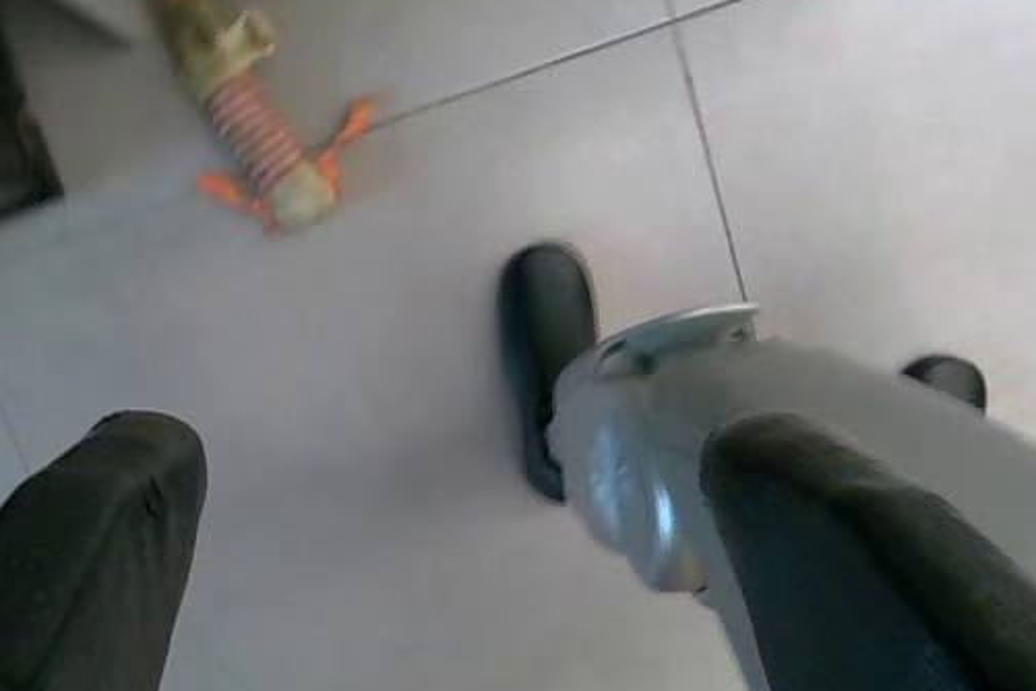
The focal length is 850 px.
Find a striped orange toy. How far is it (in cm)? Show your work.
Location: (259, 121)
Endpoints: (168, 47), (339, 191)
Apparent size = √((339 - 168)² + (191 - 47)²) = 224 px
Real size ≈ 14.9 cm
Depth = focal length × real size / apparent size = 850 × 14.9 / 224 = 56.5 cm
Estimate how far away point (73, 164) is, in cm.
61.0
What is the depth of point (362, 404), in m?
0.638
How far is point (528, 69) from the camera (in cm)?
57.9
